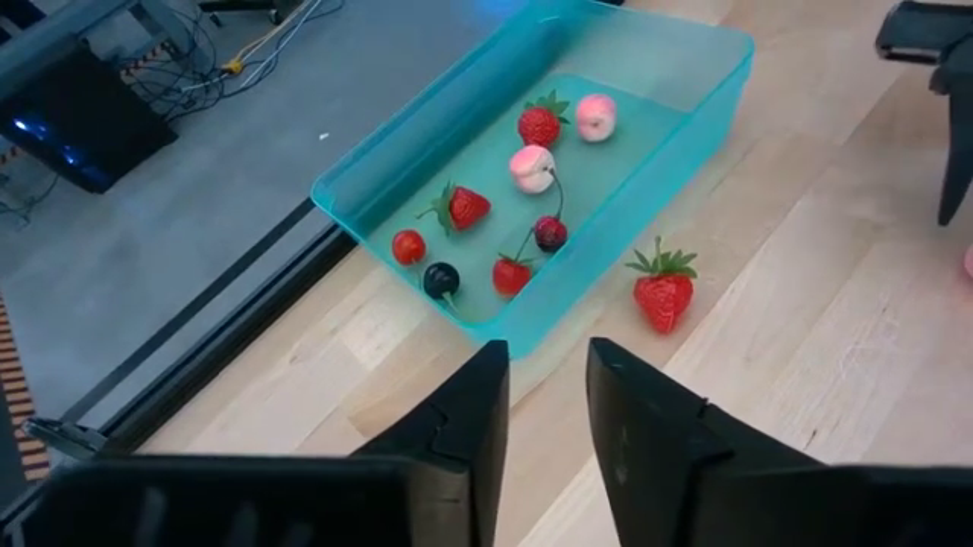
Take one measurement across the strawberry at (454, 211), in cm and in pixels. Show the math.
Actual span ~ 3.0 cm
Endpoints: (439, 197), (470, 226)
Span in pixels = sqrt((470 - 439)**2 + (226 - 197)**2) = 42 px
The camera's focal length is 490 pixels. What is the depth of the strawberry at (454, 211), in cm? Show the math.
Depth = focal length * actual span / span in pixels = 490 * 3.0 / 42 = 35.0 cm
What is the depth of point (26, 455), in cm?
147.4
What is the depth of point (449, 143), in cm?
40.5
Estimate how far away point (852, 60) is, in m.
0.359
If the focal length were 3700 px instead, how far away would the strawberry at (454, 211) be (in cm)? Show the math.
Depth = focal length * actual span / span in pixels = 3700 * 3.0 / 42 = 264.3 cm
